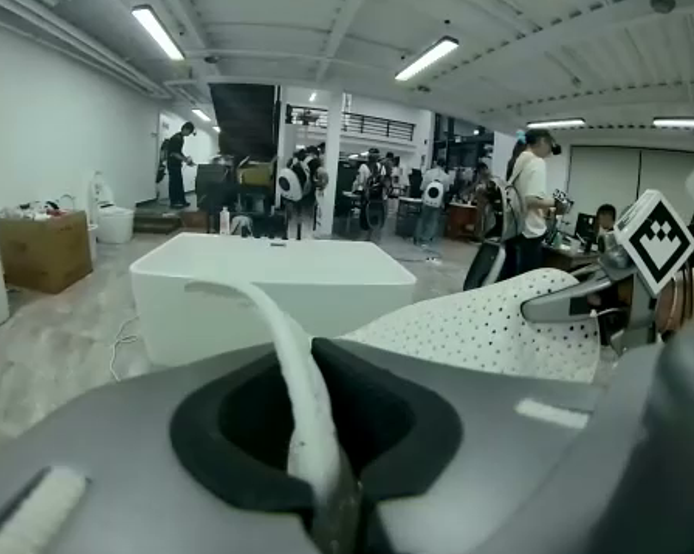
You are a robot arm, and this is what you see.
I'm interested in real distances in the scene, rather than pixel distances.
Give an estimate of the distance between the spot at (307,50) and the spot at (391,67). 1.37 metres
Give an estimate of the distance between the spot at (282,23) and the spot at (155,153). 3.87 metres
Give an estimate of the distance between the spot at (253,189) and the spot at (149,92). 3.00 metres
Guess how far the spot at (209,313) is from the lens. 1.04 metres
Say the depth of the spot at (391,67). 2.78 metres
Tell me the distance from the viewpoint to the spot at (282,23). 1.68 metres
